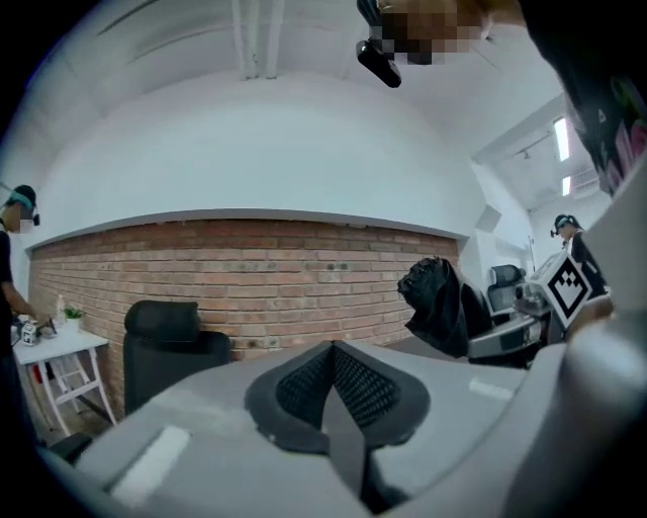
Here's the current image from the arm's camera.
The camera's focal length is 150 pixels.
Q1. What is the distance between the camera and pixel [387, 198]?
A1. About 751 millimeters

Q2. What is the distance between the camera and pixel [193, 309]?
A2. About 449 millimeters

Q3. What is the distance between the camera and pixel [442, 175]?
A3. About 952 millimeters

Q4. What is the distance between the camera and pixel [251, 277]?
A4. About 651 millimeters

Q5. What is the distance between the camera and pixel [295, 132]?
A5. About 679 millimeters

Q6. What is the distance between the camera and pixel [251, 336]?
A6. About 603 millimeters

